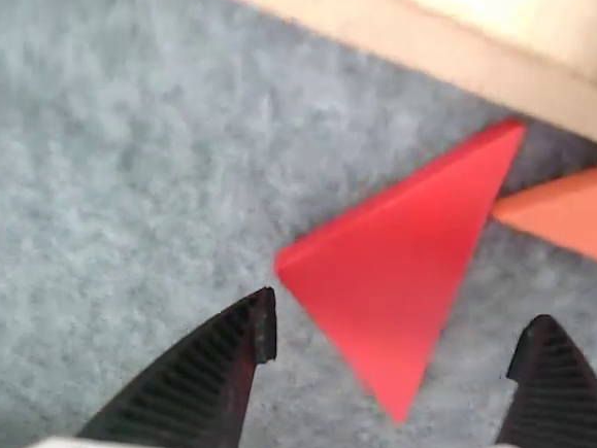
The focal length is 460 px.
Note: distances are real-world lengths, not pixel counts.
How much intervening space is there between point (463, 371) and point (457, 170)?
0.071 meters

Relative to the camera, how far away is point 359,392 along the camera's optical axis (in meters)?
0.151

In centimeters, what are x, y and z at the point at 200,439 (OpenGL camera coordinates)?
(-1.6, -3.6, -7.9)

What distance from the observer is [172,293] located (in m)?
0.137

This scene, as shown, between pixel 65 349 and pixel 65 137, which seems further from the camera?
pixel 65 349

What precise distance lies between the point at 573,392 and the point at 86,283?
0.411 feet

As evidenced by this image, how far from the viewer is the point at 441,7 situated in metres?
0.099

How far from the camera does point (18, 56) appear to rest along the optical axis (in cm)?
11.0

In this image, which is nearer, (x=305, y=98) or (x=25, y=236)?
(x=305, y=98)

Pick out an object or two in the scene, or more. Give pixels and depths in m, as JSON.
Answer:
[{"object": "red triangle", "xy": [405, 251], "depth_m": 0.117}]

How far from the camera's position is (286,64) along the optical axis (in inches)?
4.23

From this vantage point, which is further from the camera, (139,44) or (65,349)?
(65,349)

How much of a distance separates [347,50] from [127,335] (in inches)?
4.11

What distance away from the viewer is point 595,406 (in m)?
0.083

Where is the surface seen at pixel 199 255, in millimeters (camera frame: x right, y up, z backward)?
(-28, -9, -131)

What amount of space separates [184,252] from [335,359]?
58mm

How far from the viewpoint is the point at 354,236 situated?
116mm

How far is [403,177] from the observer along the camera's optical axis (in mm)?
118
